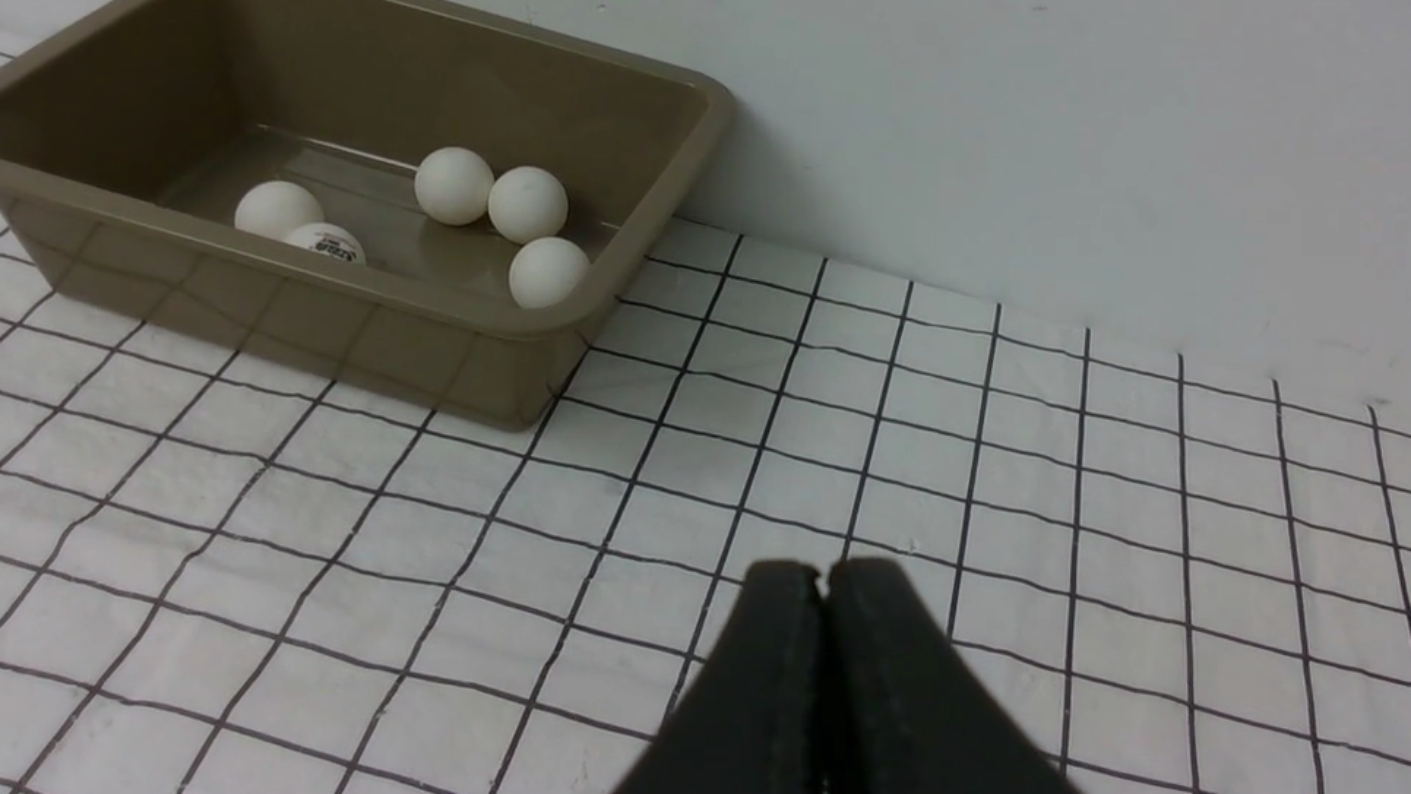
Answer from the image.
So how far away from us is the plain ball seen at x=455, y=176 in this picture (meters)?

0.684 meters

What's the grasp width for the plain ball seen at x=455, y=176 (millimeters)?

37 millimeters

